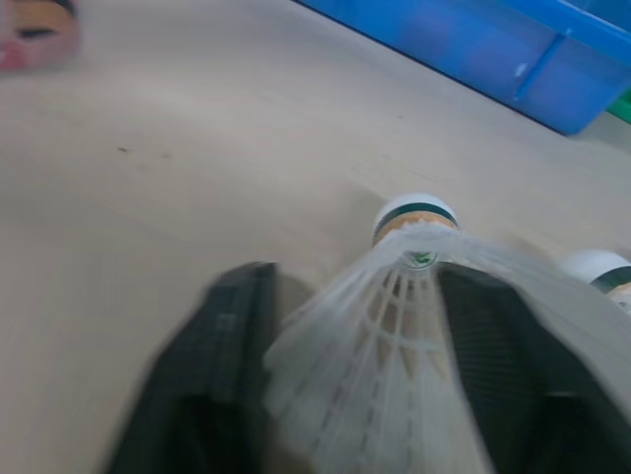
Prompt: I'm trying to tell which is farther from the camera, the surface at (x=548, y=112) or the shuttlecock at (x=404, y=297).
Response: The surface at (x=548, y=112) is further.

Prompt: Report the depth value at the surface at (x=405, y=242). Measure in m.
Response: I'd say 0.121 m.

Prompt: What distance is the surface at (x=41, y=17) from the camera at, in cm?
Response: 13.6 cm, roughly.

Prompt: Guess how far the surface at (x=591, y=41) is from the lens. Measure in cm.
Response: About 20.9 cm from the camera.

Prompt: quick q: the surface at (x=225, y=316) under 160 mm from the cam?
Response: yep

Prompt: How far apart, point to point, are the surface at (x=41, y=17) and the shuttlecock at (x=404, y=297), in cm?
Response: Looks like 15.7 cm.

